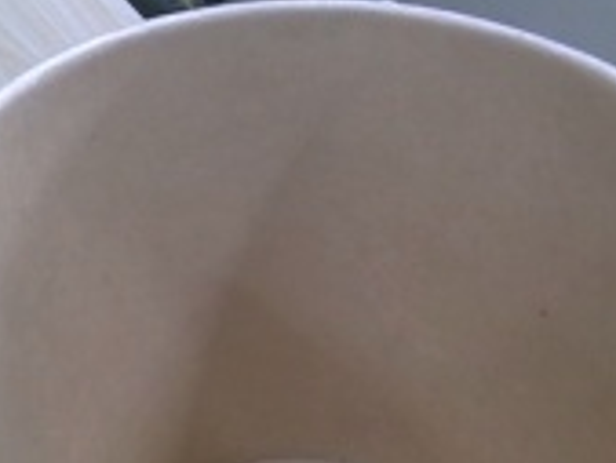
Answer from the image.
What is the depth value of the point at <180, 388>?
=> 0.134 m.
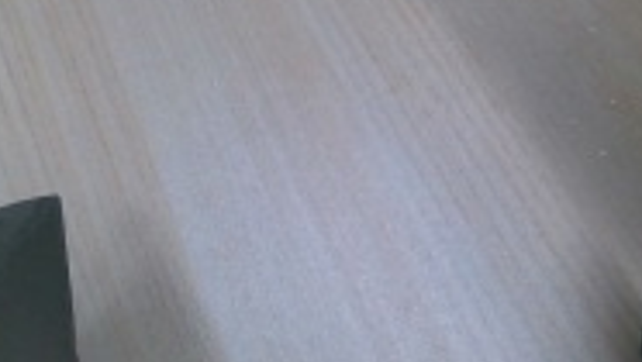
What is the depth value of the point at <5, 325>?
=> 0.072 m.
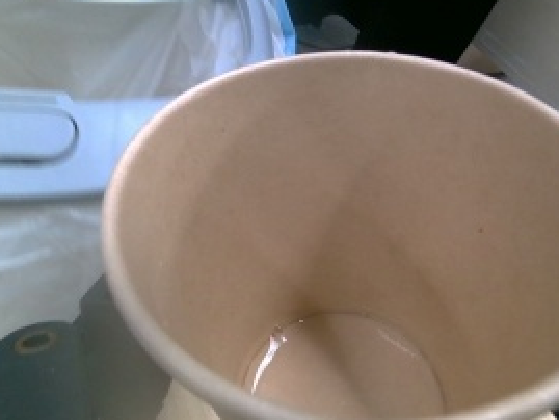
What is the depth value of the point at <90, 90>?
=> 0.313 m.
